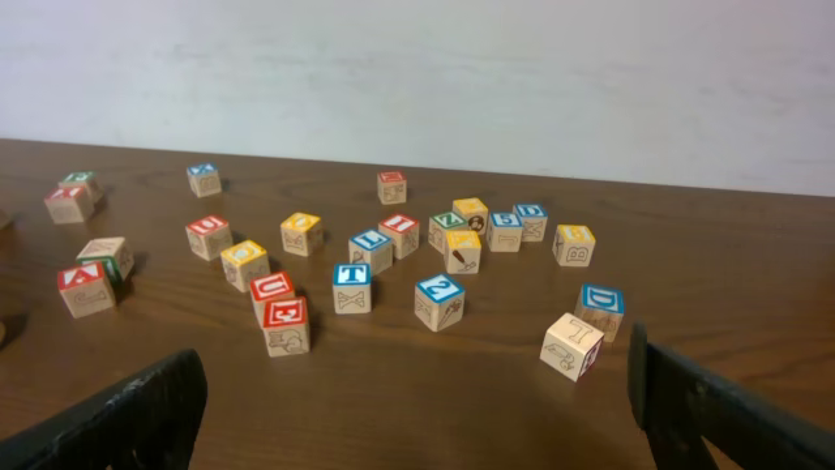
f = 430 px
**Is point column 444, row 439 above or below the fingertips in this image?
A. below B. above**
A. below

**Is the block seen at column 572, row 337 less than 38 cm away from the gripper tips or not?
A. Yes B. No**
A. Yes

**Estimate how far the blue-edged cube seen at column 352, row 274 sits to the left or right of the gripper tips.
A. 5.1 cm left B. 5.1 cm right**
A. 5.1 cm left

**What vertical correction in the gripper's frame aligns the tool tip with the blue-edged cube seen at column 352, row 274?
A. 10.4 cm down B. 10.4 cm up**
A. 10.4 cm down

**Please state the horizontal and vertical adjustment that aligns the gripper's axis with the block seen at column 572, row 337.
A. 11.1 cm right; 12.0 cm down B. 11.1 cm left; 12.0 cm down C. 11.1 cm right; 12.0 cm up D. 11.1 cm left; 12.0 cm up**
A. 11.1 cm right; 12.0 cm down

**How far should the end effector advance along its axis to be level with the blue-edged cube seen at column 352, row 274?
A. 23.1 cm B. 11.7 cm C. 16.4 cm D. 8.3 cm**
A. 23.1 cm

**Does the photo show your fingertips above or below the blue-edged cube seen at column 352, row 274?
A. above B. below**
B. below

